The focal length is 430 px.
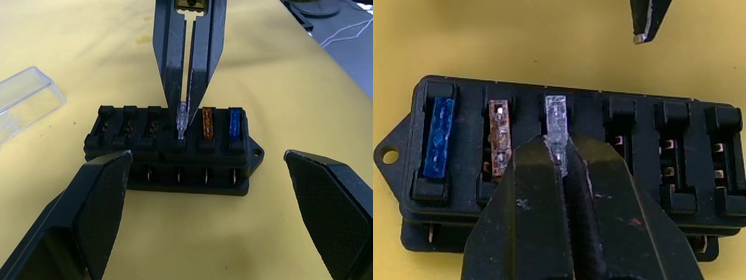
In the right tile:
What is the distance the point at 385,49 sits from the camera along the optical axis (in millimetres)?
136

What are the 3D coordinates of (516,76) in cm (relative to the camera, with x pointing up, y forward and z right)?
(2.2, 14.6, -1.5)

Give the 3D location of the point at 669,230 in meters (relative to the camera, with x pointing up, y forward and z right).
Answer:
(-0.014, 0.070, 0.017)

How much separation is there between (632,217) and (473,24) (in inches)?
4.04

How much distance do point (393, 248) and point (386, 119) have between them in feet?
0.131

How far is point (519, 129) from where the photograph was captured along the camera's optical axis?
12.3 cm

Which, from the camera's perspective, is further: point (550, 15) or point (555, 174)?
point (550, 15)

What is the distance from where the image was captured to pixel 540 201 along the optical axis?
0.069 m

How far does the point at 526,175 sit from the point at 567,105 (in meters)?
0.052

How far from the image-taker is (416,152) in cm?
11.2

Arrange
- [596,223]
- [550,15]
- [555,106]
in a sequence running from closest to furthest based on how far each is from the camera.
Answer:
[596,223], [555,106], [550,15]

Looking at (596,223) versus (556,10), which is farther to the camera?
(556,10)

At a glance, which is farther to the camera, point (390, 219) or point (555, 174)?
point (390, 219)

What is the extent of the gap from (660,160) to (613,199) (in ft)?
0.199

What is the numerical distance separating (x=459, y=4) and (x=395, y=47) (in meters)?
0.028

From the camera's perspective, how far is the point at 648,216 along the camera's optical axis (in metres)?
0.070

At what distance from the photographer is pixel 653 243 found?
6.6cm

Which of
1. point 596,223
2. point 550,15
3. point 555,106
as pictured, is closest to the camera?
point 596,223

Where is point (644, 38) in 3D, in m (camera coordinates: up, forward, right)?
(0.028, 0.117, 0.023)

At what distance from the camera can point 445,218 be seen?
112 millimetres

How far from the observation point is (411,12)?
0.141 meters

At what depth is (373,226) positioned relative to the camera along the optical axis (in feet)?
0.403

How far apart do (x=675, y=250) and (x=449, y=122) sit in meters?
0.071
